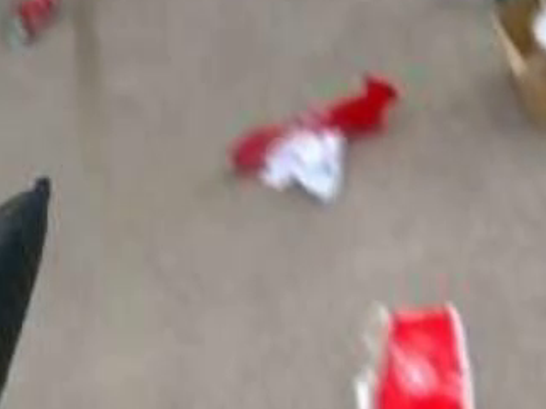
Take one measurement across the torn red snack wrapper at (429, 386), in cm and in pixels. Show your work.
Real size ≈ 10.4 cm
Endpoints: (356, 390), (471, 384)
Size in pixels = √((471 - 356)² + (390 - 384)²) = 115 px
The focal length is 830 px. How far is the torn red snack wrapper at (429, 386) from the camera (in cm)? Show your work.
Distance = focal length × real size / size in pixels = 830 × 10.4 / 115 = 75.1 cm
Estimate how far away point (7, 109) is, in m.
1.346
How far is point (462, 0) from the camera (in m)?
1.291
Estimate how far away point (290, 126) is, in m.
1.082
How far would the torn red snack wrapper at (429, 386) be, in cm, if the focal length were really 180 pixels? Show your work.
Distance = focal length × real size / size in pixels = 180 × 10.4 / 115 = 16.3 cm
